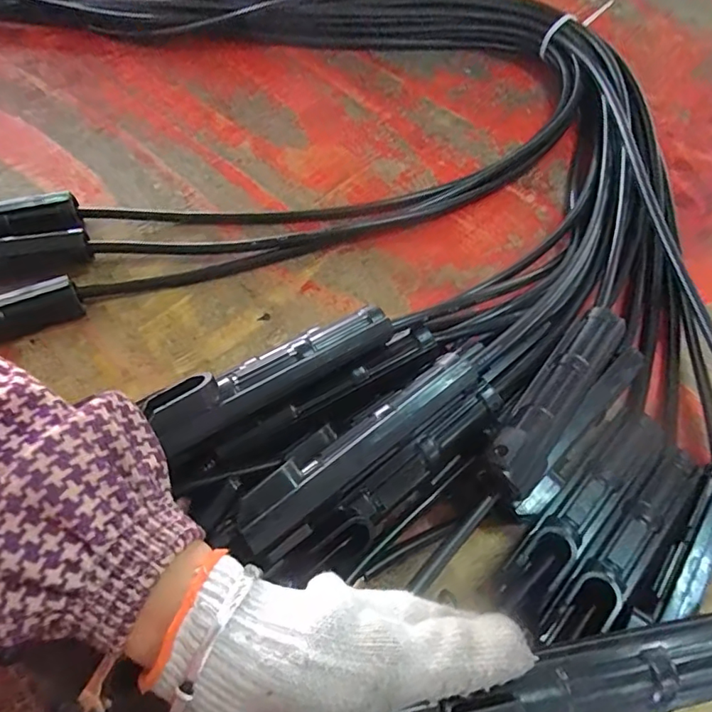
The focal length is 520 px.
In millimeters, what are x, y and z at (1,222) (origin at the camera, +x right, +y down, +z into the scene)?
(-284, -107, 409)

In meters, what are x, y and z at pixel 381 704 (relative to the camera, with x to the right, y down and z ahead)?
(0.009, 0.121, 0.178)

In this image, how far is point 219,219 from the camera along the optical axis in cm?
45.8

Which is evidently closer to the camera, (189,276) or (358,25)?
(189,276)

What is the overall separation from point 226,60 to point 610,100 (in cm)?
40.1

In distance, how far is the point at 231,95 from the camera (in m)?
0.54

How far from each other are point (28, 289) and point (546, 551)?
1.305 ft

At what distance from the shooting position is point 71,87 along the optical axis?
0.51 meters

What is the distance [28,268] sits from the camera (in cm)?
39.6

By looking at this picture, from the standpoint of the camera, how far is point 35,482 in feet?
0.62

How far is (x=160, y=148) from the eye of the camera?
1.609 ft

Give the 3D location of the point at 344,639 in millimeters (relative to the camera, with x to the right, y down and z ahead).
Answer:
(-4, 102, 184)

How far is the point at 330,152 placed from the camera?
510mm

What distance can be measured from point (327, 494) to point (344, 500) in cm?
2.6

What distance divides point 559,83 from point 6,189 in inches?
22.33

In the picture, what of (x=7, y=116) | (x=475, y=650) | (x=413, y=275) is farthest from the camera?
(x=7, y=116)

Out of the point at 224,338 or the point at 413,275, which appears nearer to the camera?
the point at 224,338

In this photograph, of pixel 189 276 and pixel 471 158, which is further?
pixel 471 158

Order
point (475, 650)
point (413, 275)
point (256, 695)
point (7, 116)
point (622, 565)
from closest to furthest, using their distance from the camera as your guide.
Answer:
point (256, 695), point (475, 650), point (622, 565), point (413, 275), point (7, 116)

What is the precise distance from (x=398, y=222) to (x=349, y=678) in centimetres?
37.1

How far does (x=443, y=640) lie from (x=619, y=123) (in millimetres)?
522

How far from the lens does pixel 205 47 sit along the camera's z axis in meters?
0.56

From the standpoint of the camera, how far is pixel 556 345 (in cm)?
36.1
